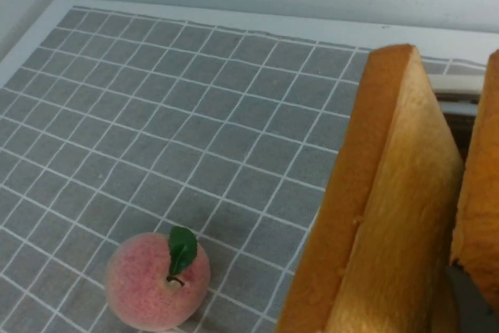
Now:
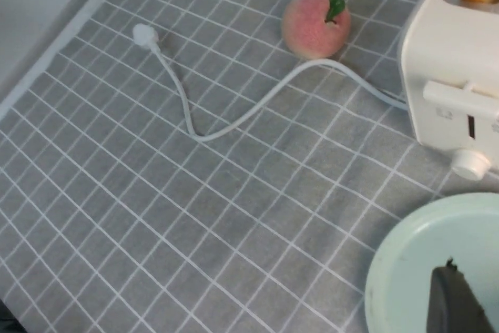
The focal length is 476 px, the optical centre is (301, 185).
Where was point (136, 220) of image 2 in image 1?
out of view
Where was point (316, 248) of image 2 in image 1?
out of view
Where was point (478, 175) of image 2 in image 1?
out of view
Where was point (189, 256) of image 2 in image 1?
out of view
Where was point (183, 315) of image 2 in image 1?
out of view
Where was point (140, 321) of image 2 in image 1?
out of view
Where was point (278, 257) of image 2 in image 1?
out of view
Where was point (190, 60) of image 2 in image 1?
out of view
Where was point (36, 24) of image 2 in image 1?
out of view
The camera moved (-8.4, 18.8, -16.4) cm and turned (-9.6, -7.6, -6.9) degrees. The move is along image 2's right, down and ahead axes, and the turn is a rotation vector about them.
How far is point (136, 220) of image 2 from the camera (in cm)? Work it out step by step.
Match in image 1: out of view, so can't triangulate
Depth by eye ≈ 59.8 cm
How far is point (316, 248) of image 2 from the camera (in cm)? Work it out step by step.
Match in image 1: out of view, so can't triangulate
Depth by eye ≈ 48.6 cm
